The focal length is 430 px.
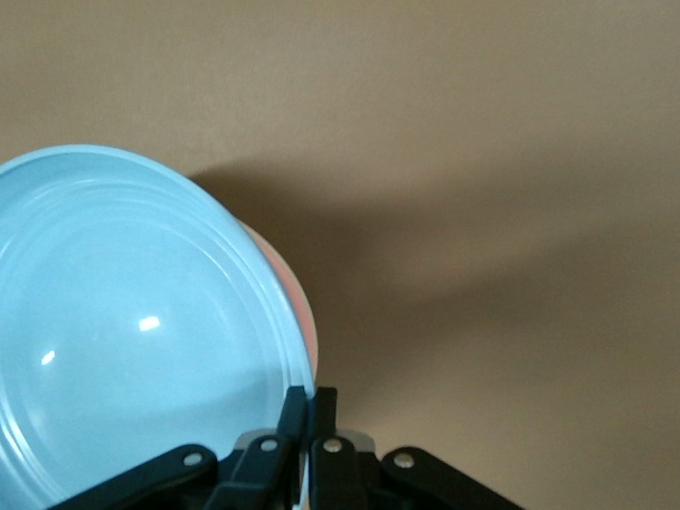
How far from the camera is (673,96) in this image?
25.4cm

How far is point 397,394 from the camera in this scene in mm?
305

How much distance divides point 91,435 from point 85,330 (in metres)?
0.047

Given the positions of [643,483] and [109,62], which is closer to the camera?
[109,62]

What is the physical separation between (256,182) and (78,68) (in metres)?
0.131

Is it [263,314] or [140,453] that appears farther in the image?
[140,453]

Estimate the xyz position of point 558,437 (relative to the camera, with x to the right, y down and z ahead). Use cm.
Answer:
(15.7, 13.1, 30.6)

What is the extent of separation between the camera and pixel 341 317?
0.295m

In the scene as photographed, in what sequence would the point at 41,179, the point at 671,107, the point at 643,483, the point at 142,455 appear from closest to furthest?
the point at 41,179 < the point at 142,455 < the point at 671,107 < the point at 643,483

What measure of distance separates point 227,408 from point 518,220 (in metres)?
0.206

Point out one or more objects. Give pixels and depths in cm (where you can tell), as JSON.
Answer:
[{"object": "pink plate", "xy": [303, 315]}, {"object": "blue plate", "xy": [129, 334], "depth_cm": 18.2}]

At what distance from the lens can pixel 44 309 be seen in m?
0.182

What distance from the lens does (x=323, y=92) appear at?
26.5cm

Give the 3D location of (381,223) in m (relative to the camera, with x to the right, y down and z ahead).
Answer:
(0.027, -0.021, 0.281)

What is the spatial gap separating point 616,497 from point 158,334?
34.2cm

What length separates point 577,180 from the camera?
0.878 feet

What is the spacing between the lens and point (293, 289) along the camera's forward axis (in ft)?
0.833

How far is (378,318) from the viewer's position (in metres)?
0.294
